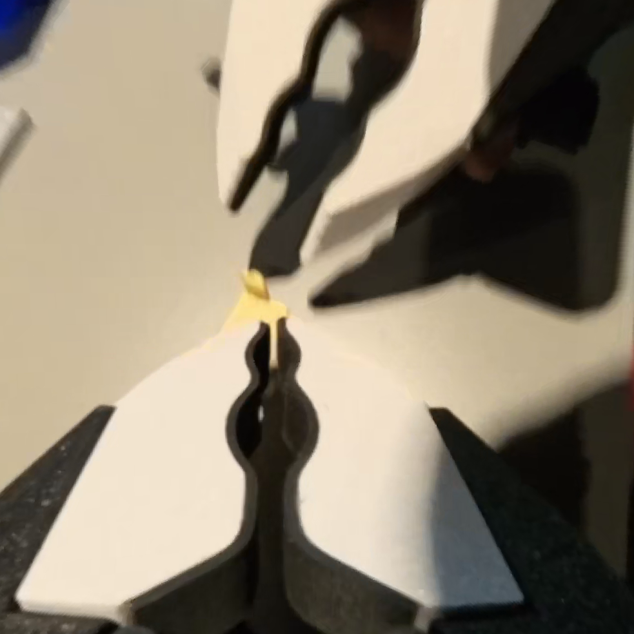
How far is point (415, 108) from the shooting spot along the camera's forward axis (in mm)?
143

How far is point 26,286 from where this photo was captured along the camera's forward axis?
0.19 metres

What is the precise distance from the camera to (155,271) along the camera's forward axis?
0.635 feet

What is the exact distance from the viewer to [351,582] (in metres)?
0.06

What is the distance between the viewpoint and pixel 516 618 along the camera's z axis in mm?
61

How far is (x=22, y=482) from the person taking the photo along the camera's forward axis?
0.07 metres

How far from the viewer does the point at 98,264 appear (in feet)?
0.64

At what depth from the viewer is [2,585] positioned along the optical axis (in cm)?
5.8

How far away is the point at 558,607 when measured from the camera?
0.205 ft
